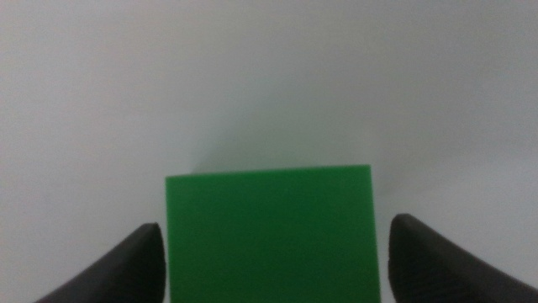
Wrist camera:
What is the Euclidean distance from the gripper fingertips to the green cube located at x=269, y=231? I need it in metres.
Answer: 0.017 metres
